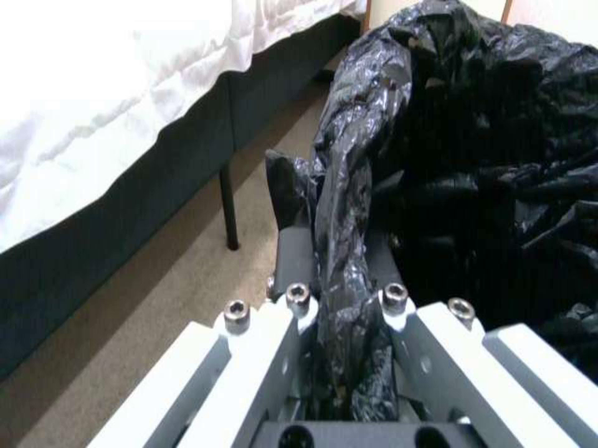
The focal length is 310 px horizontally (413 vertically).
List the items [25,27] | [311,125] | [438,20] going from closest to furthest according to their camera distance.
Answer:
1. [438,20]
2. [25,27]
3. [311,125]

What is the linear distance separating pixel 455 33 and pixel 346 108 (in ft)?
0.22

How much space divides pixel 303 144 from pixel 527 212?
900 millimetres

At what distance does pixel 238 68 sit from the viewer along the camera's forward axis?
45.8cm

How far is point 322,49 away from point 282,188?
85.0cm

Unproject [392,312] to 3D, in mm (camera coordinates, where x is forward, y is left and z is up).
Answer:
(97, -30, -21)

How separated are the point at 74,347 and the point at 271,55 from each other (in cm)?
54.5

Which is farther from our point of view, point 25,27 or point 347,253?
point 25,27

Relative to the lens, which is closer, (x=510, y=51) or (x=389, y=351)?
(x=389, y=351)

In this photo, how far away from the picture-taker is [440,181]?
0.17 meters

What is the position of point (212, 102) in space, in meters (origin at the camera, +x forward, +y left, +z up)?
(0.486, 0.137, 0.145)

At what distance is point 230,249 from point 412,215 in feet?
1.85

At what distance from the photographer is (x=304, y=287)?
9.9 centimetres

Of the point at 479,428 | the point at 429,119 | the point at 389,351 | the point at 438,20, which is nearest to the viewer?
the point at 479,428

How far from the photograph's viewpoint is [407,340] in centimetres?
9.3

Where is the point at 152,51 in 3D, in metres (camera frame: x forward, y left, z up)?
(0.298, 0.144, 0.127)

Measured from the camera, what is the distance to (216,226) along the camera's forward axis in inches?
29.42

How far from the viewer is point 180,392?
7.4 cm

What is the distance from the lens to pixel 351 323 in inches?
3.55

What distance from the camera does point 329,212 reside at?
0.340 feet

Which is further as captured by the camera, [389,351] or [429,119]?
[429,119]

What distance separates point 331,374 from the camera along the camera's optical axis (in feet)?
0.30

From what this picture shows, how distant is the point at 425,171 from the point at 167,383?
0.15 metres
